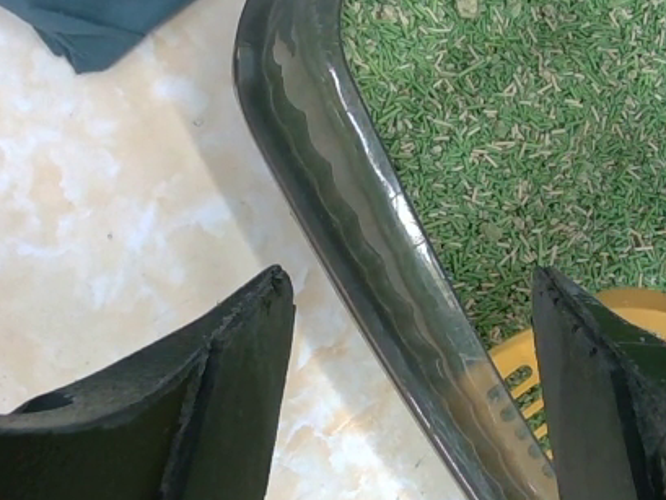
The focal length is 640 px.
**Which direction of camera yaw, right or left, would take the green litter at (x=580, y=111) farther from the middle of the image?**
left

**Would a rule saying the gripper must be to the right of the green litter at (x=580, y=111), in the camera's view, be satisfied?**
no

